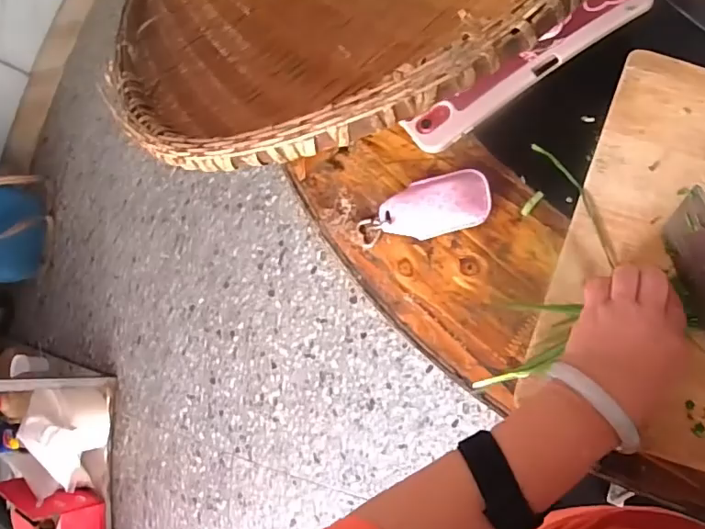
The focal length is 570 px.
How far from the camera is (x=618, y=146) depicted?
0.39m

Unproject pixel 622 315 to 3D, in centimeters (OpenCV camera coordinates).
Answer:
(15.9, 2.8, 30.8)

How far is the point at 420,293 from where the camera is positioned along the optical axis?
465 mm

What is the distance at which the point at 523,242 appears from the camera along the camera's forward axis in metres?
0.44

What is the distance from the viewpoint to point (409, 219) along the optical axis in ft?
1.52

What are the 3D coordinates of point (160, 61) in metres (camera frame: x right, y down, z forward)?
(-0.232, -0.229, 0.588)

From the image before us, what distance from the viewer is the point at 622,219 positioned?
1.248ft

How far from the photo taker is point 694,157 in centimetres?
36.4

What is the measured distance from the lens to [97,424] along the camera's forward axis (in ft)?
5.32

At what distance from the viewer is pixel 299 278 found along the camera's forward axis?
4.830ft

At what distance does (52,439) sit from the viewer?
1.46 meters
